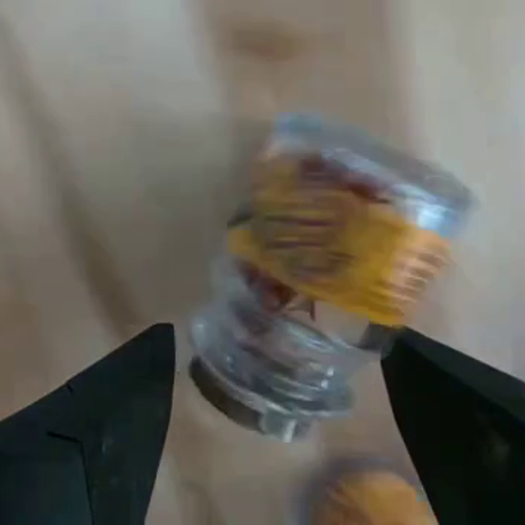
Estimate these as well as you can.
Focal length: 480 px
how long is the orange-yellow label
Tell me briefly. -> The length of the orange-yellow label is about 3.9 cm.
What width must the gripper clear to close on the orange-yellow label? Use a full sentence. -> The width across the orange-yellow label works out to 2.1 cm.
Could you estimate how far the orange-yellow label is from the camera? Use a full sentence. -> The distance between the camera and the orange-yellow label comes out to 9.2 cm.
